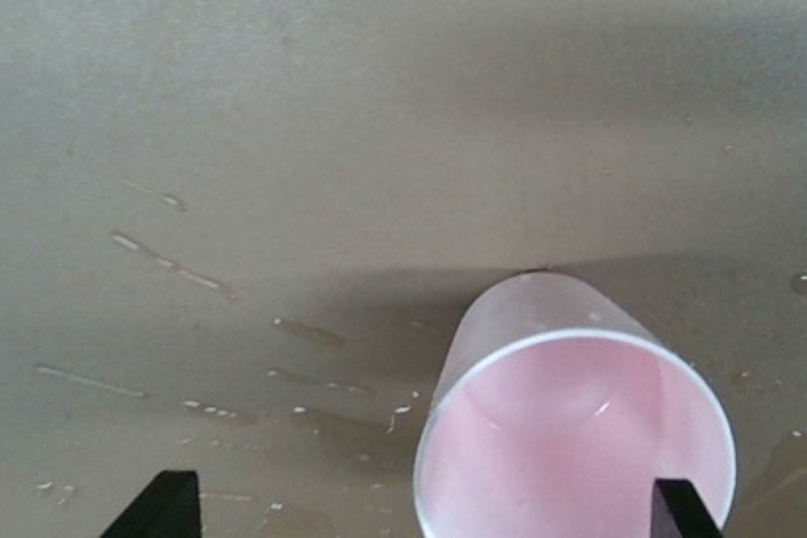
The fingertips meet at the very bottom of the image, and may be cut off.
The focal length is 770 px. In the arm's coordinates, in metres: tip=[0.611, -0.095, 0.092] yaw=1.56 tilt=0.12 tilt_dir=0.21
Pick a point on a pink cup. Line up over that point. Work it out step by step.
Pink cup: pixel (562, 408)
Spot straight below the gripper: (430, 459)
Gap right in the image ≈ 0.042 m
Gap up in the image ≈ -0.021 m (as if seen from straight overhead; perspective puts the point's pixel above the landing spot)
Image right, in the arm's axes = (cos(yaw), sin(yaw)) = (cos(1.56), sin(1.56)) = (0.011, 1.000)
Image up, in the arm's axes = (-sin(yaw), cos(yaw)) = (-1.000, 0.011)
Move = gap right × image right + gap up × image up = 0.042 × (0.011, 1.000) + (-0.021) × (-1.000, 0.011) = (0.021, 0.042) m
Target = tip + move = (0.611, -0.095) + (0.021, 0.042) = (0.632, -0.053) m
Distance to move = √(0.021² + 0.042²) = 0.047 m
Lined up to begin with (within 0.02 m)? 0.047 ≥ 0.02, so no
